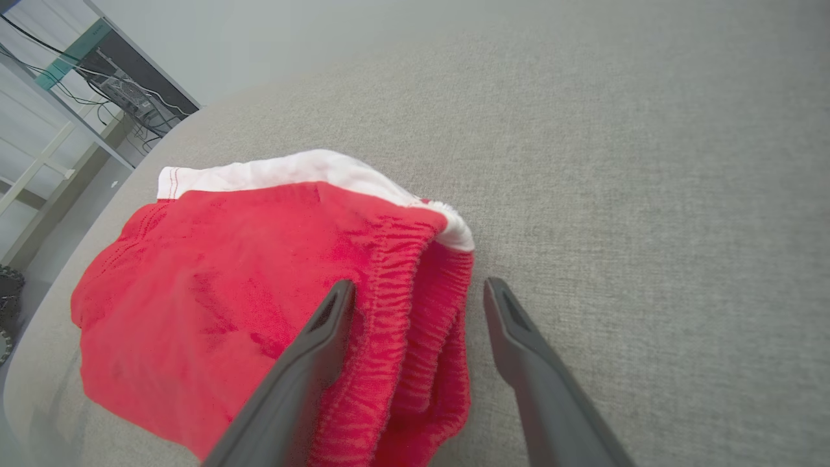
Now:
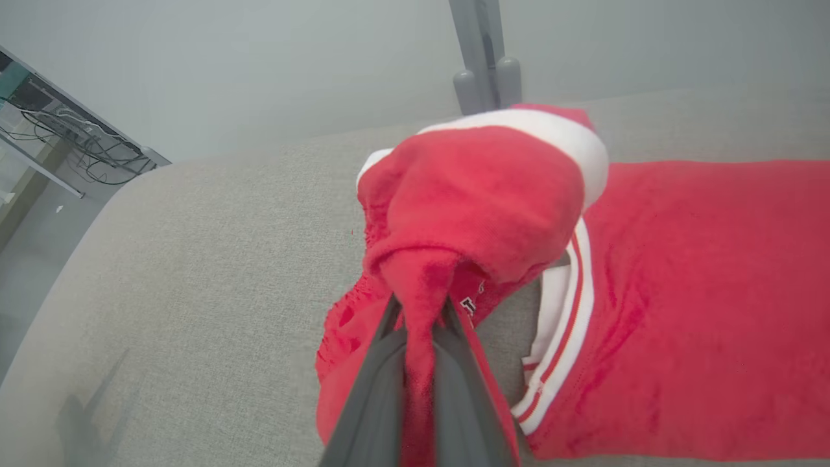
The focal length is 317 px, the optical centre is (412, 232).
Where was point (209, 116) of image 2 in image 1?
[271, 67]
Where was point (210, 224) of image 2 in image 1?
[287, 125]
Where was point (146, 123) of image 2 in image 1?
[206, 78]
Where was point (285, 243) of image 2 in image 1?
[398, 118]
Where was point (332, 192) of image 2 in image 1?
[456, 63]
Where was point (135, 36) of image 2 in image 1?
out of view
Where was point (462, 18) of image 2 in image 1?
out of view
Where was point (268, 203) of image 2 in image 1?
[363, 91]
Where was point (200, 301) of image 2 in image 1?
hidden
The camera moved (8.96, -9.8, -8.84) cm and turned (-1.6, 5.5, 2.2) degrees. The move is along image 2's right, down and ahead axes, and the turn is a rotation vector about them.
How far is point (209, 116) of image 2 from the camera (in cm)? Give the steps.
In image 1: (271, 67)
Lens distortion: small
Corrected for the turn = (271, 67) rotated by (1.6, -5.5, -2.2) degrees = (223, 53)
Parallax in y = 53 - 116 = -63 px
Pixels from centre = 53 - 232 = -179 px
Depth = (focal length * move down - pixels from centre * move ahead) / parallax = (317 * (-9.8) - (-179) * (-8.84)) / (-63) = (-3106.6 - 1582.36) / (-63) = -4688.96 / (-63) = 74.4 cm
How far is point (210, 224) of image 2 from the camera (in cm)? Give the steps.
In image 1: (287, 125)
Lens distortion: small
Corrected for the turn = (287, 125) rotated by (1.6, -5.5, -2.2) degrees = (244, 116)
Parallax in y = 116 - 224 = -108 px
Pixels from centre = 116 - 232 = -116 px
Depth = (focal length * move down - pixels from centre * move ahead) / parallax = (317 * (-9.8) - (-116) * (-8.84)) / (-108) = (-3106.6 - 1025.44) / (-108) = -4132.04 / (-108) = 38.3 cm
